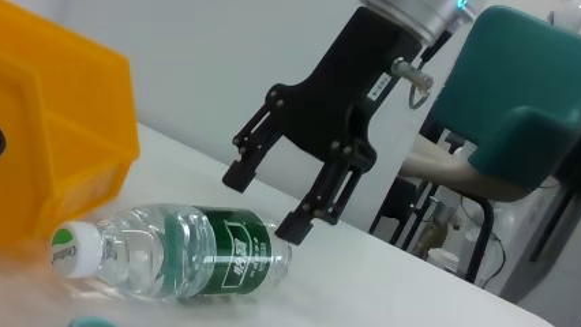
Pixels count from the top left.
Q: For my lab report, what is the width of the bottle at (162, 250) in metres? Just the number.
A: 0.058
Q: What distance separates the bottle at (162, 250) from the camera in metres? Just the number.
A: 0.509
